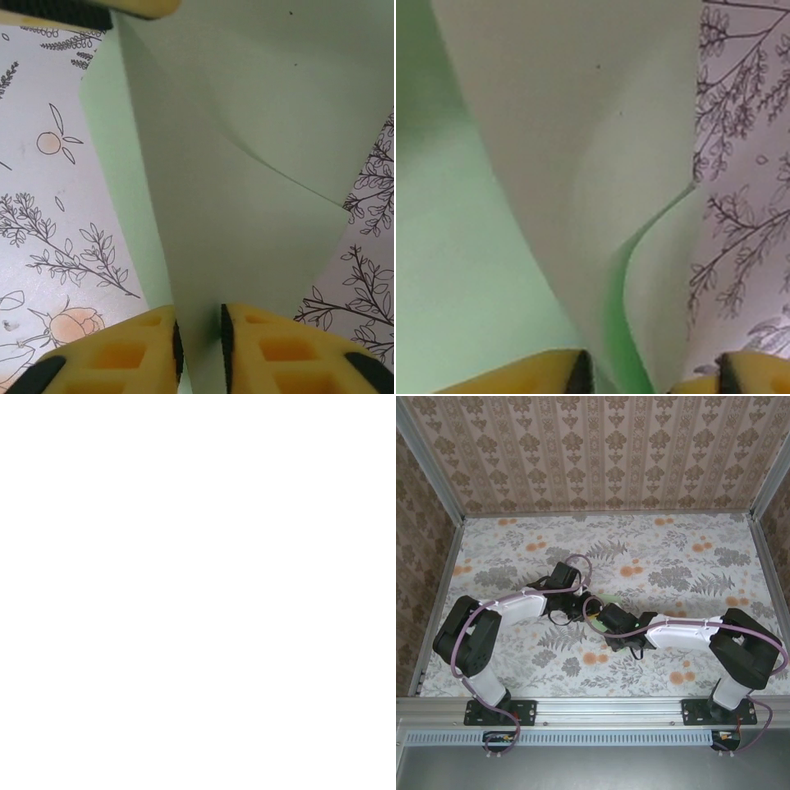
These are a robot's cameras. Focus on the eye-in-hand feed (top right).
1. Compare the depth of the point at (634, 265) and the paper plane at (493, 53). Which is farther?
point at (634, 265)
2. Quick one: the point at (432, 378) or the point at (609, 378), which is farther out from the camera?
point at (609, 378)
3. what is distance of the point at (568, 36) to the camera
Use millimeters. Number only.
134
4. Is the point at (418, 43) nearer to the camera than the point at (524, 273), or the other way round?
point at (418, 43)
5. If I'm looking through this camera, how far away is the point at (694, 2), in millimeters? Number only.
154
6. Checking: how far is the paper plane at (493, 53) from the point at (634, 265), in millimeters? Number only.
70
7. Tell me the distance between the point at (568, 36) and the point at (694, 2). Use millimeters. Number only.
37
